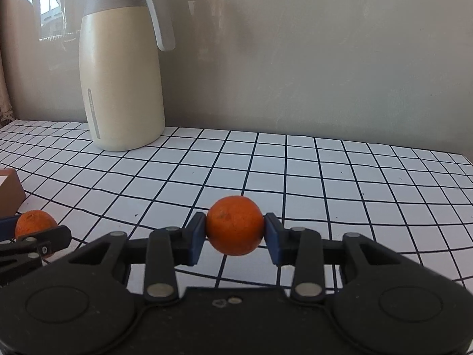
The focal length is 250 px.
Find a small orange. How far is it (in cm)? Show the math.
Pixel: (234, 221)
Endpoints: (234, 195), (234, 255)
Apparent span = 255 - 195 = 60 px
Actual span ≈ 3.3 cm
Depth = focal length × actual span / apparent span = 250 × 3.3 / 60 = 13.8 cm
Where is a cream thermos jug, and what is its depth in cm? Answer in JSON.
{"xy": [126, 7], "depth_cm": 27.8}
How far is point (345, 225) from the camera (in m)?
0.233
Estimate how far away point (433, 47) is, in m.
0.309
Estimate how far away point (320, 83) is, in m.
0.391
